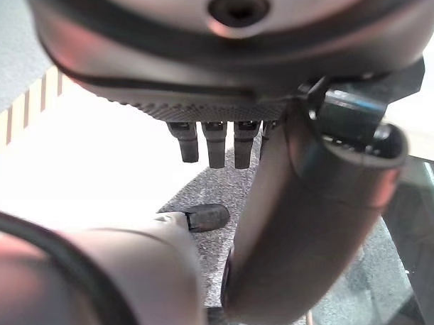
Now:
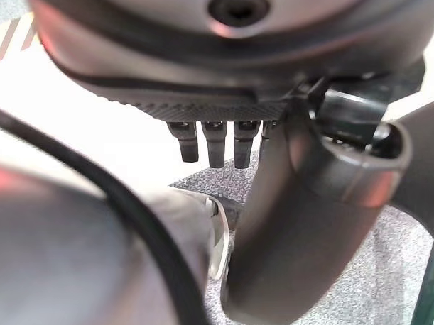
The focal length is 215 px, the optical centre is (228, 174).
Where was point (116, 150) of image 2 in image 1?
[105, 196]
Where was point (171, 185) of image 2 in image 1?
[160, 209]
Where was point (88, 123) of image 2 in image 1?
[75, 183]
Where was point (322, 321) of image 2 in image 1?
hidden
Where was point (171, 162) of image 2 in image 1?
[154, 191]
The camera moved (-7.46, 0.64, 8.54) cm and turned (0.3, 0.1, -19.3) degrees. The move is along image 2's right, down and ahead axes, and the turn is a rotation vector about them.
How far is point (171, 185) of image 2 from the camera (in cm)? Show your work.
In image 1: (160, 209)
Lens distortion: small
Corrected for the turn = (160, 209) rotated by (-0.3, -0.1, 19.3) degrees = (152, 186)
Disparity in x = 152 - 171 = -19 px
Pixels from centre = 152 - 228 = -76 px
Depth = (focal length × move right - pixels from centre × move ahead) / disparity = (215 × (-7.46) - (-76) × 8.54) / (-19) = (-1603.9 - (-649.04)) / (-19) = -954.86 / (-19) = 50.3 cm
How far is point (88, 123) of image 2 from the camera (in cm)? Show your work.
In image 1: (75, 183)
Lens distortion: small
Corrected for the turn = (75, 183) rotated by (-0.3, -0.1, 19.3) degrees = (80, 133)
Disparity in y = 133 - 123 = 10 px
Pixels from centre = 133 - 174 = -41 px
Depth = (focal length × move down - pixels from centre × move ahead) / disparity = (215 × 0.64 - (-41) × 8.54) / 10 = (137.6 - (-350.14)) / 10 = 487.74 / 10 = 48.8 cm
